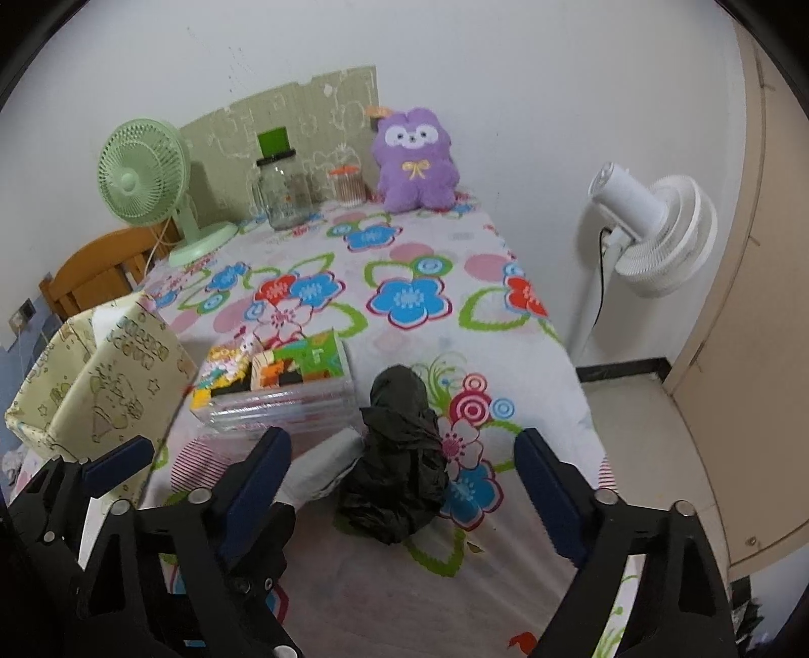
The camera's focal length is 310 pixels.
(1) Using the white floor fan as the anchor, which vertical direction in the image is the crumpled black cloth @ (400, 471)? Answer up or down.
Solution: down
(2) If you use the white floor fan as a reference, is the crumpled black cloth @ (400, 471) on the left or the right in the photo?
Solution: left
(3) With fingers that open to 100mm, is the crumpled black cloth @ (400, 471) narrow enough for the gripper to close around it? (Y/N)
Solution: Y
